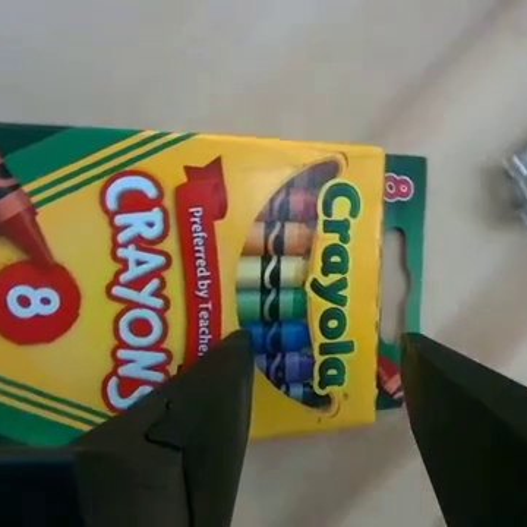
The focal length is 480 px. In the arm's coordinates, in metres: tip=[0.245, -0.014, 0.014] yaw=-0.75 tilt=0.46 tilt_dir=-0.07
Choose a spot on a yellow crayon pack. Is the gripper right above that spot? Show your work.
Yellow crayon pack: at (155, 278)
Where the gripper would land: (321, 347)
Offset right in the picture ≈ -0.037 m
Offset up in the picture ≈ 0.018 m
Picture right, in the arm's axes = (cos(yaw), sin(yaw)) = (cos(-0.75), sin(-0.75)) = (0.732, -0.682)
Picture up, in the arm's axes = (-sin(yaw), cos(yaw)) = (0.682, 0.732)
Move = offset right · picture right + offset up · picture up = -0.037 · (0.732, -0.682) + 0.018 · (0.682, 0.732) = (-0.015, 0.038) m
Goal = tip + move = (0.245, -0.014) + (-0.015, 0.038) = (0.230, 0.024) m
Distance to move = √((-0.015)² + 0.038²) = 0.041 m
Lined up (within 0.02 m)? 0.041 ≥ 0.02, so no
